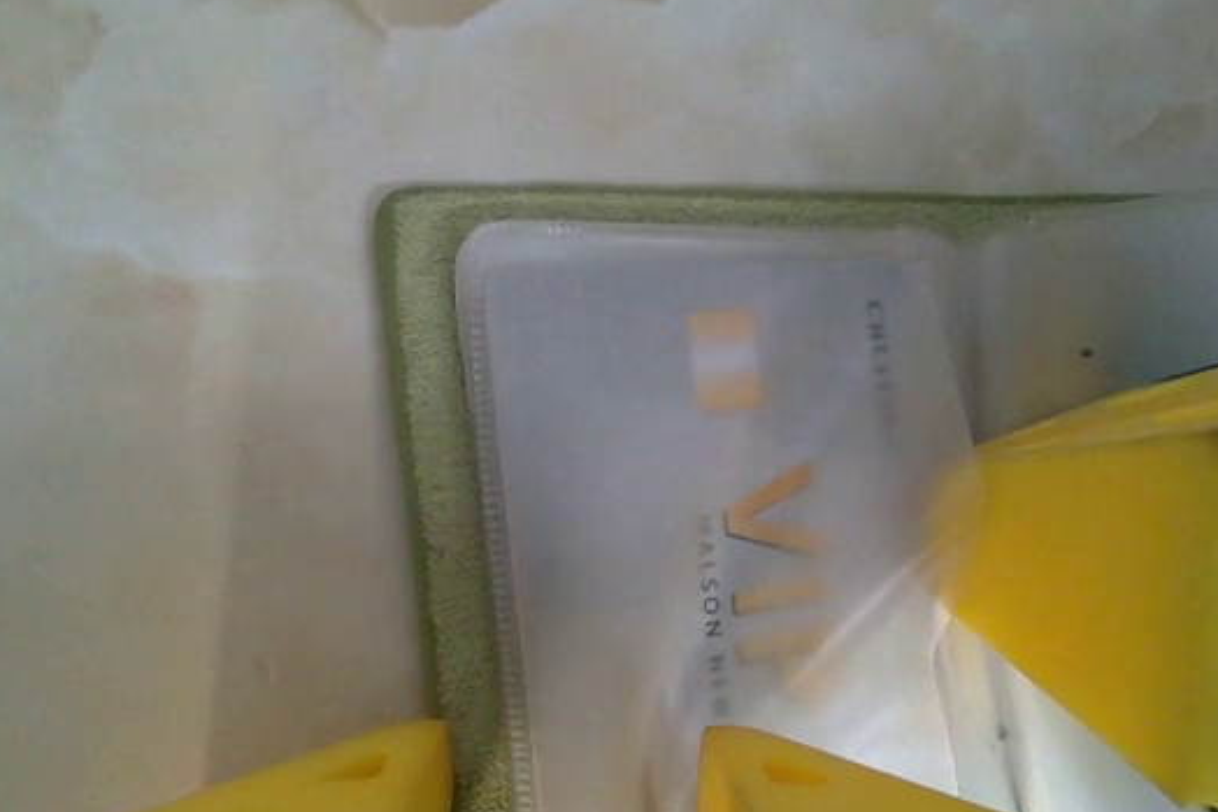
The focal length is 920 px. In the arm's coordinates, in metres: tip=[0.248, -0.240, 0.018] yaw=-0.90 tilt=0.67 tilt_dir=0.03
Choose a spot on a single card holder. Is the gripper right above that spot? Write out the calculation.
Single card holder: pixel (421, 478)
Spot straight below the gripper: (570, 764)
Offset right in the image ≈ -0.016 m
Offset up in the image ≈ 0.030 m
Image right, in the arm's axes = (cos(yaw), sin(yaw)) = (cos(-0.90), sin(-0.90)) = (0.622, -0.783)
Image up, in the arm's axes = (-sin(yaw), cos(yaw)) = (0.783, 0.622)
Move = offset right · image right + offset up · image up = -0.016 · (0.622, -0.783) + 0.030 · (0.783, 0.622) = (0.014, 0.031) m
Target = tip + move = (0.248, -0.240) + (0.014, 0.031) = (0.262, -0.209) m
Distance to move = √(0.014² + 0.031²) = 0.034 m
Lined up (within 0.02 m)? 0.034 ≥ 0.02, so no
